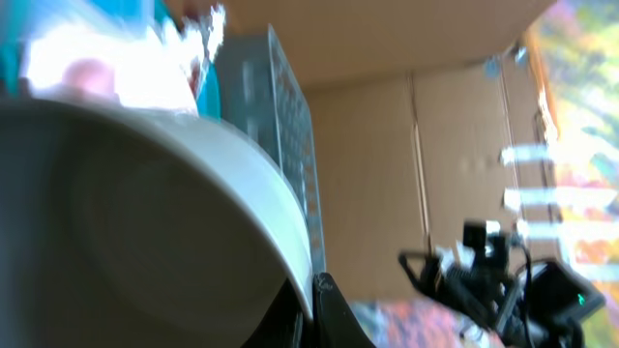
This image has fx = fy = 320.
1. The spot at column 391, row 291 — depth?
40.7in
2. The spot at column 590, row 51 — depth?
41.9in
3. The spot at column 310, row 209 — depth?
37.2in
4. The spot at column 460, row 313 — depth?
14.9in
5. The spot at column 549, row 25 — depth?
43.0in
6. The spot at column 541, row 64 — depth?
42.5in
